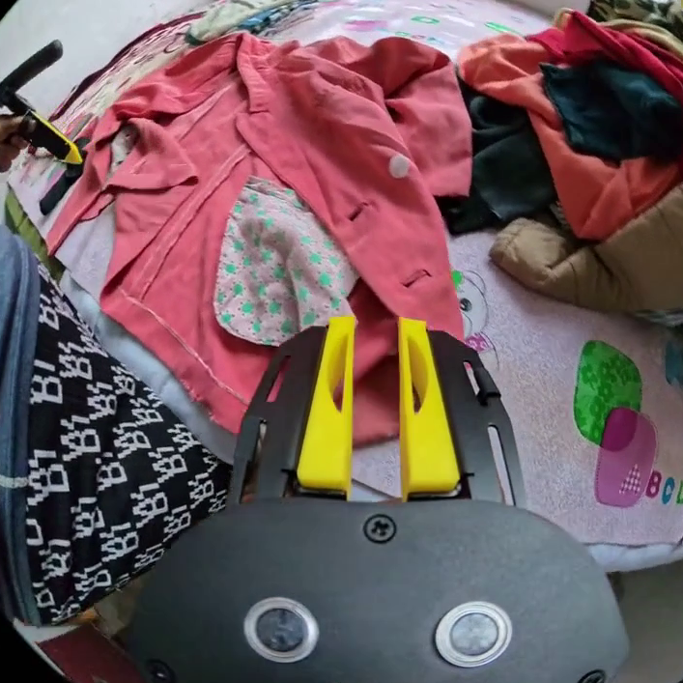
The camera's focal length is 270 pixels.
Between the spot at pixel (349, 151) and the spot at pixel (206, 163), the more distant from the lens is the spot at pixel (206, 163).
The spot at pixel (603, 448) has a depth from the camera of 25.1 cm.
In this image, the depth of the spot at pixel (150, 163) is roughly 40.3 cm.
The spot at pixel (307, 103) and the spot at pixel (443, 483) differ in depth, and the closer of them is the spot at pixel (443, 483).
